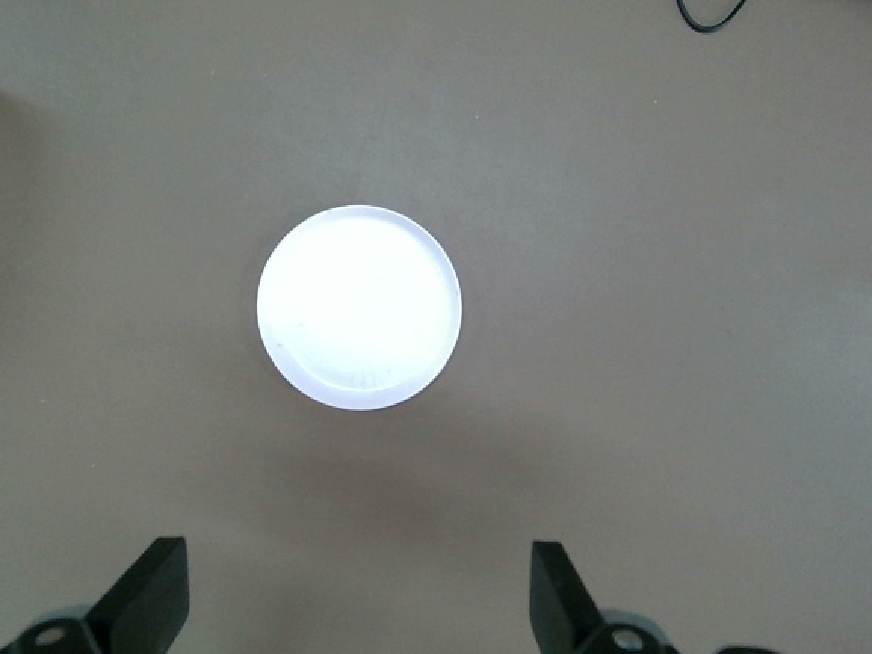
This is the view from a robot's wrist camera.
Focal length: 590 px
Query: how much sideways and how much vertical for the gripper to target the white plate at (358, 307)
Measure in m. Digits only. Positive means left and down.
Result: +0.026, -0.048
Query: Tell me how much farther the gripper must advance to line up with the white plate. Measure in m. Digits only.
Result: 0.389
